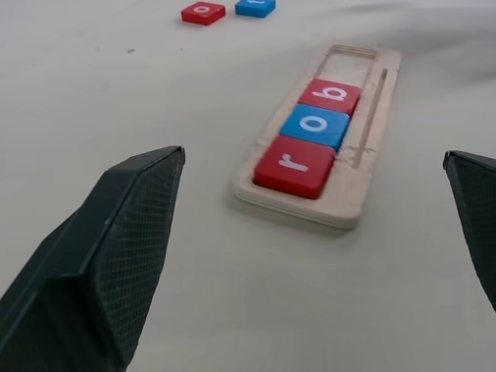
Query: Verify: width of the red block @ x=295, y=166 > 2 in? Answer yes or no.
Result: No
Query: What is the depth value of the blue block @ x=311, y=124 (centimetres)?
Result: 22.1 cm
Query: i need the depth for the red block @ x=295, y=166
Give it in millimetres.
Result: 191 mm
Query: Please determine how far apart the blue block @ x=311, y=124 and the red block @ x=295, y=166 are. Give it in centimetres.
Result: 3.8 cm
